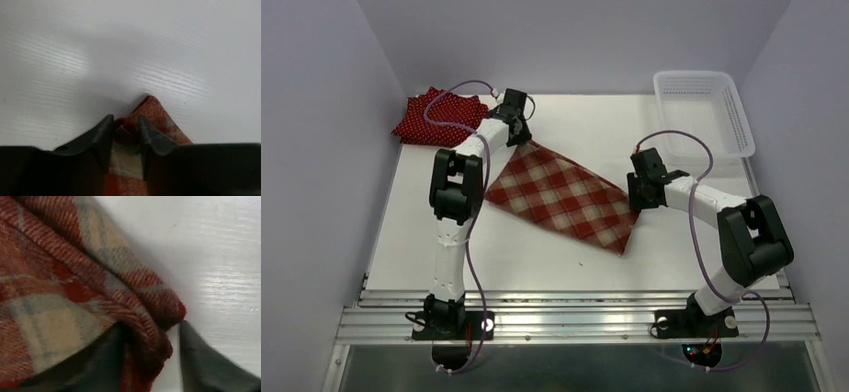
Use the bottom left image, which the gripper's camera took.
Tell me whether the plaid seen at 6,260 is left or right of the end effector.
left
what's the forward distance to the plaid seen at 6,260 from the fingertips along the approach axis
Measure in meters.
0.020
